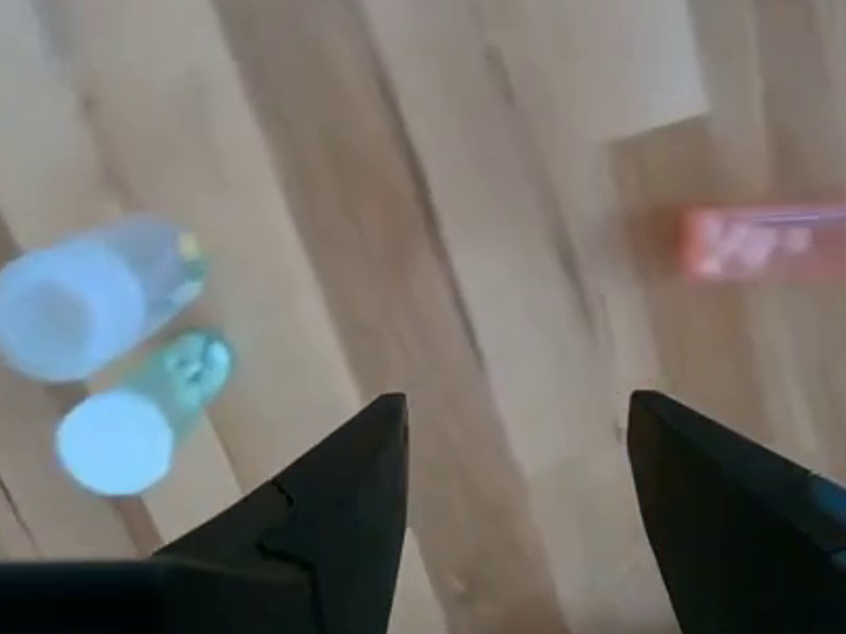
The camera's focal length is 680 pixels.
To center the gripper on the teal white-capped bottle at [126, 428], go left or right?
left
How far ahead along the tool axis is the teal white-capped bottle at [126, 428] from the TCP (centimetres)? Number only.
5.0
